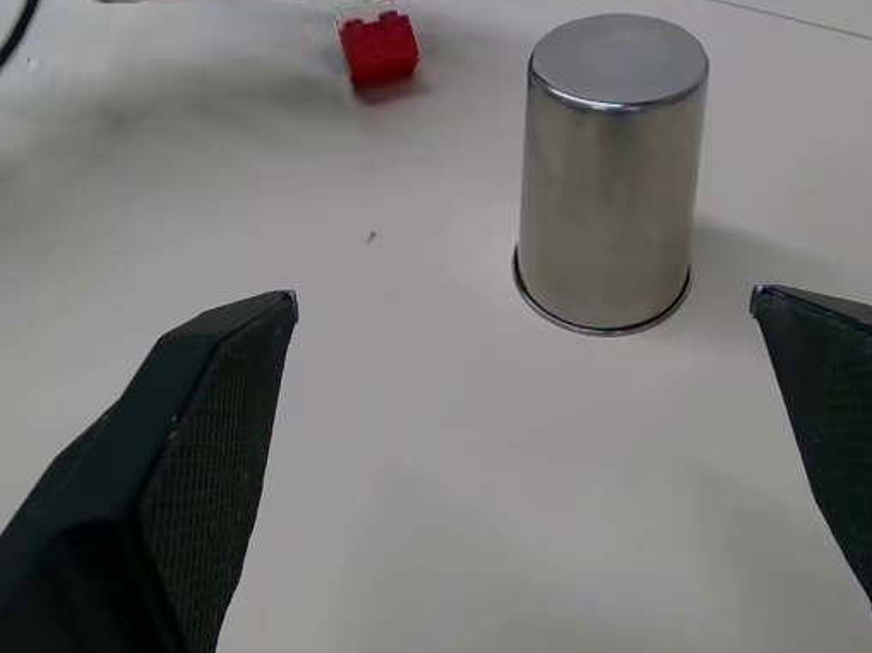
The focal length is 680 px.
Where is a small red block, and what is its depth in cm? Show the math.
Location: (381, 48)
Opposite edges: (346, 57), (416, 39)
Size in pixels = √((416 − 346)² + (57 − 39)²) = 72 px
Physical size ≈ 3.2 cm
Depth = focal length × physical size ÷ size in pixels = 680 × 3.2 ÷ 72 = 30.2 cm
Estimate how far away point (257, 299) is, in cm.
9.8
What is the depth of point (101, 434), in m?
0.063
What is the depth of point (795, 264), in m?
0.223
